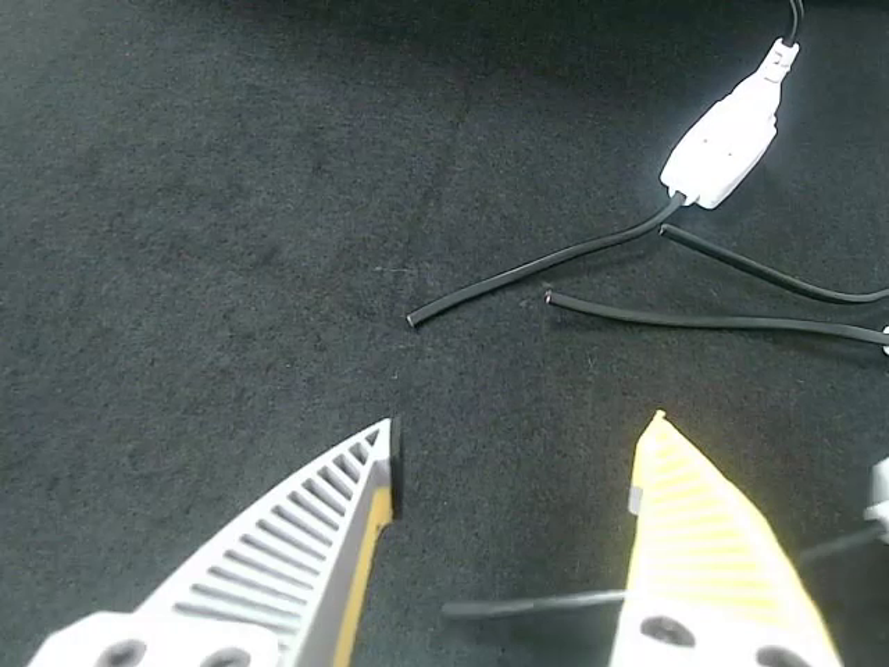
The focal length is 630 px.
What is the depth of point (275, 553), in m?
0.093
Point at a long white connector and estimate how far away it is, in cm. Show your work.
Position in the image: (727, 142)
Edges: (717, 104), (766, 146)
Apparent span = sqrt((766 - 717)^2 + (146 - 104)^2) = 65 px
Actual span: about 2.7 cm
Depth = focal length * actual span / apparent span = 630 * 2.7 / 65 = 26.2 cm
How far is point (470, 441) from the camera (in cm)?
21.6
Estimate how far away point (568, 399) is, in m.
0.225
